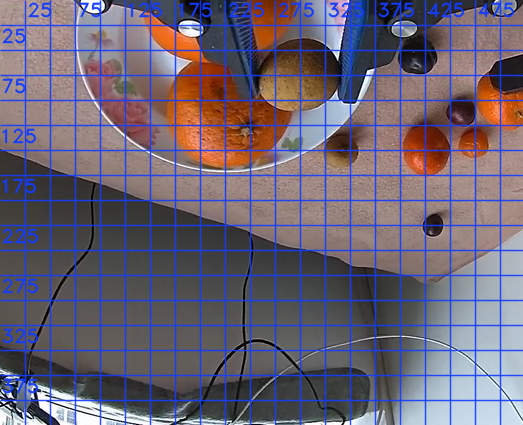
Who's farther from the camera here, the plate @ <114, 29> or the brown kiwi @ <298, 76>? the plate
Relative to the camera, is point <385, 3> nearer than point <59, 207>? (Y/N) Y
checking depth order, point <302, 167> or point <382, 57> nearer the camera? point <382, 57>
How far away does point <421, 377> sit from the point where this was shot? approximately 43.9 cm
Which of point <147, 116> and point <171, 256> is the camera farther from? point <171, 256>
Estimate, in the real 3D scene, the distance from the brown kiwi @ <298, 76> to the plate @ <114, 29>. approximately 13.4 cm
